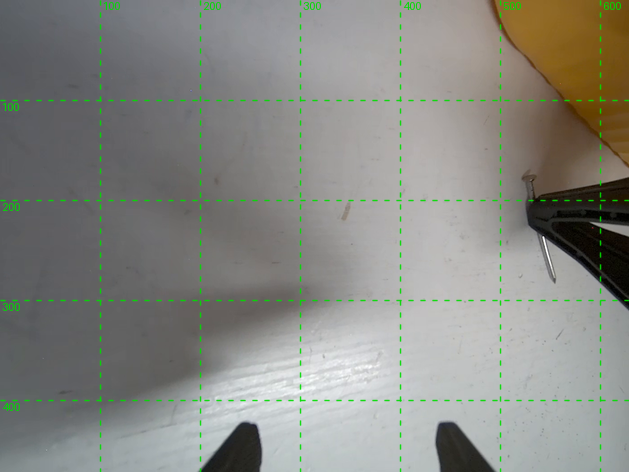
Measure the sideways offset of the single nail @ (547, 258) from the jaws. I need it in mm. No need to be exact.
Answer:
126 mm right.
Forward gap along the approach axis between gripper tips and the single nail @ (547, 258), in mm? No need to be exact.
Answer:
Approx. 113 mm.
